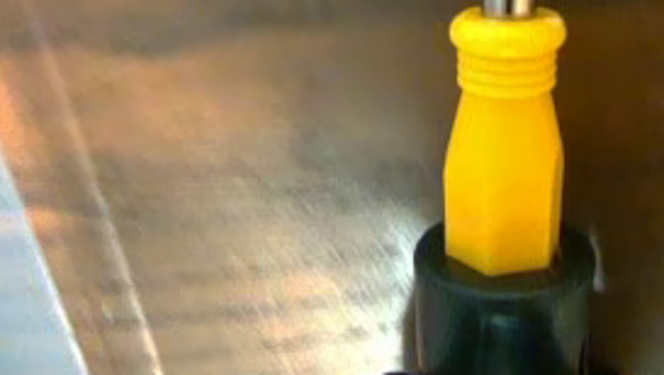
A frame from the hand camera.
The spot at (431, 342) vs the spot at (249, 342), which is nearer the lens?
[A] the spot at (249, 342)
[B] the spot at (431, 342)
Answer: B
is the spot at (572, 69) further away than 30 millimeters from cam
[A] No
[B] Yes
Answer: B
How far off is the spot at (431, 342) from the spot at (307, 325)?
[A] 14 millimeters
[B] 25 millimeters
[C] 43 millimeters
Answer: B
Find the distance between the spot at (436, 132) and the camera.
[A] 83 millimeters
[B] 137 millimeters
Answer: A
